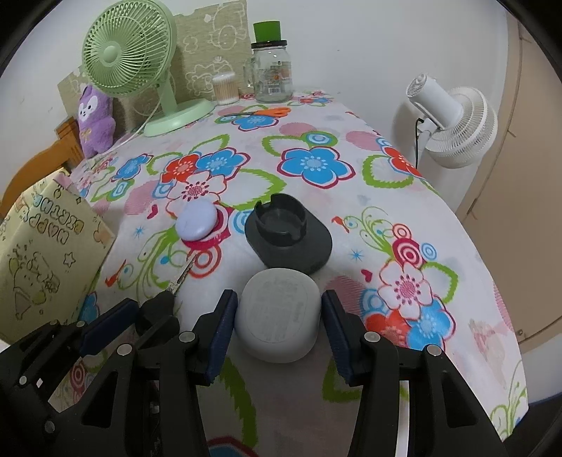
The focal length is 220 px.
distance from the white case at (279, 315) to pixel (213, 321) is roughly 33 millimetres
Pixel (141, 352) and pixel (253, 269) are 93 millimetres apart.
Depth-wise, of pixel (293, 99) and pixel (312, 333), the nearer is pixel (312, 333).
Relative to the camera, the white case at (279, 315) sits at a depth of 103 millimetres.
